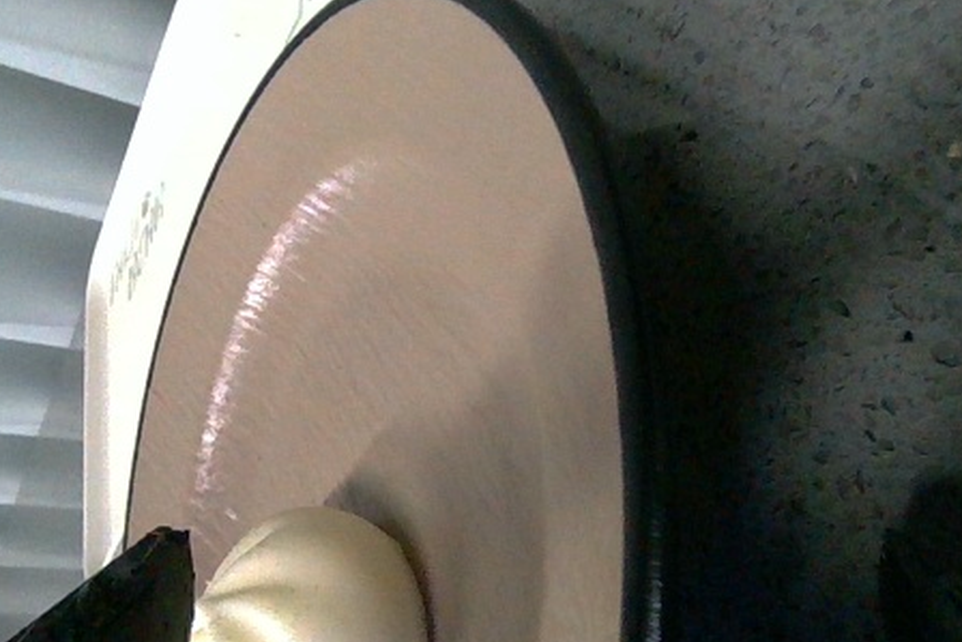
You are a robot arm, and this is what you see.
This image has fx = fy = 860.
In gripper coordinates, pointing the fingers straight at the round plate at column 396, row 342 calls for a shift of 0.8 inches to the left and 0.9 inches down.
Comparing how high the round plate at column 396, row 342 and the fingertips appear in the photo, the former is higher.
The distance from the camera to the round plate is 7.6 inches.
